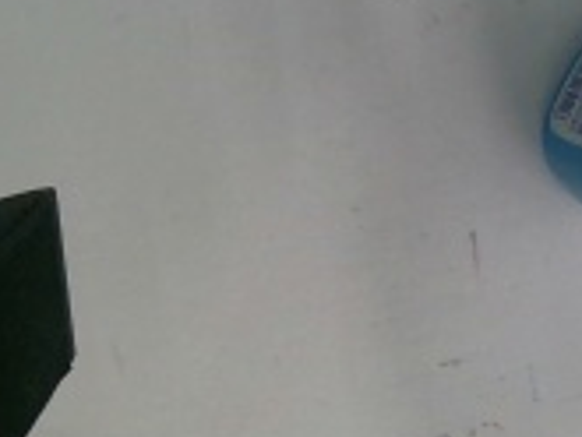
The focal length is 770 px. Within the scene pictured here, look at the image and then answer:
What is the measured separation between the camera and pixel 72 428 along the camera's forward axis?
0.271 meters

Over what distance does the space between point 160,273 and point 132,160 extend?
3.9cm

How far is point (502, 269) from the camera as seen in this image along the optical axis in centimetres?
25.6

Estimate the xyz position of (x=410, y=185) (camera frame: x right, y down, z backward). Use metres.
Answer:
(0.040, -0.011, -0.251)

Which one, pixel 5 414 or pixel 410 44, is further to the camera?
pixel 410 44

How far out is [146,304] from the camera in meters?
0.262

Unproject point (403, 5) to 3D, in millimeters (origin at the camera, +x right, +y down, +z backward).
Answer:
(36, -68, -240)

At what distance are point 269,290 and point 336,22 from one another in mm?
91

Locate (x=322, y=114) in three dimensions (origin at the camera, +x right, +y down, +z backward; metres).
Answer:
(0.011, -0.034, -0.248)

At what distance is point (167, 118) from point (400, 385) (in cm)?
12.0

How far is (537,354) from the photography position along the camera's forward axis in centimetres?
26.2

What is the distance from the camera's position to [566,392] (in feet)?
0.869

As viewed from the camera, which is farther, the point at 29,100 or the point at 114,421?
the point at 114,421

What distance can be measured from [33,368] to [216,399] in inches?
7.19

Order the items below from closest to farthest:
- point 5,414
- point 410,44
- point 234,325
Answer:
point 5,414 < point 410,44 < point 234,325

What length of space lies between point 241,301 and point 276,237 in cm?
2.5

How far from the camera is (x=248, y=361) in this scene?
0.265 m

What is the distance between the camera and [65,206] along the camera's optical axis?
0.840ft

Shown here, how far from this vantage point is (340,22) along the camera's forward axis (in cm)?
24.2

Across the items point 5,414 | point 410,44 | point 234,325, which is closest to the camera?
point 5,414

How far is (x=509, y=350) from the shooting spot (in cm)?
26.2

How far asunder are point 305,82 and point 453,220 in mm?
67

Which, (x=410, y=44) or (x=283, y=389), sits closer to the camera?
(x=410, y=44)
